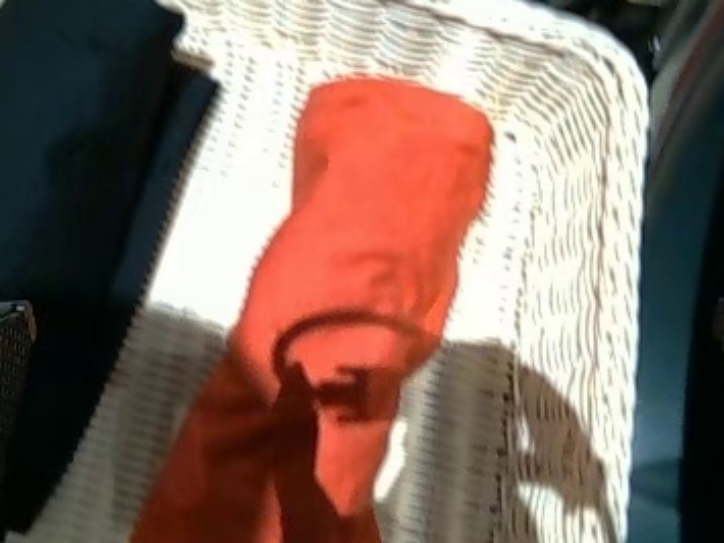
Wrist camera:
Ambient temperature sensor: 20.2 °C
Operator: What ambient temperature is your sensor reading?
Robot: My sensor reads an ambient temperature of 20.2 °C.
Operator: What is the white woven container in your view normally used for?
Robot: It is a basket, normally used for holding or carrying things such as laundry.
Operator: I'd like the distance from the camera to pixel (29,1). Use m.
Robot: Roughly 0.334 m.
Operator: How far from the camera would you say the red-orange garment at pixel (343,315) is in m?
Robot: Roughly 0.336 m.
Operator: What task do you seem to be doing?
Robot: Handling laundry at a basket
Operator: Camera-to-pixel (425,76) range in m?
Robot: Approximately 0.381 m.
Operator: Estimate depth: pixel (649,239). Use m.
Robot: I'd estimate 0.363 m.
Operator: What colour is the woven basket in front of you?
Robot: White
